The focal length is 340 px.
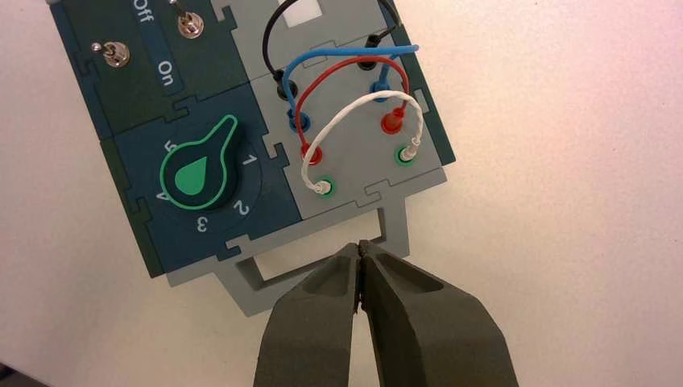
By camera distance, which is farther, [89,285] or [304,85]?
[89,285]

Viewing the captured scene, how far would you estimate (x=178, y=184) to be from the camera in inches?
8.18

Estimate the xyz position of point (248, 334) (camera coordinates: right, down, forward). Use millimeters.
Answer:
(-83, 128, 314)

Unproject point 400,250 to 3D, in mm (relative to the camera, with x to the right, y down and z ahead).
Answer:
(41, 37, 227)

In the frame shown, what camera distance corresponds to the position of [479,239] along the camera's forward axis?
12.25 inches

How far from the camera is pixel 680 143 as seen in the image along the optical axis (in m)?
0.309

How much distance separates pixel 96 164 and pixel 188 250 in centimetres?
16.8

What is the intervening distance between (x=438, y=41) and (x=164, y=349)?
1.251 feet

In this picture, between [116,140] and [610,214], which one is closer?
[116,140]

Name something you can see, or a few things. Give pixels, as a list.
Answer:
- wires (358,104)

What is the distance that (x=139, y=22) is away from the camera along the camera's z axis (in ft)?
0.753

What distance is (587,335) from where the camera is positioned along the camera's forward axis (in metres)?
0.308

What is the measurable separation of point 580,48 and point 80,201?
0.484 meters

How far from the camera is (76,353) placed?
1.042ft

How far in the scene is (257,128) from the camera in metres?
0.228

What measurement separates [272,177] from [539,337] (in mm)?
279

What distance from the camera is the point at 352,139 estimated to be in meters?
0.227

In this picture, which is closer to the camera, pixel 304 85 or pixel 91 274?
pixel 304 85
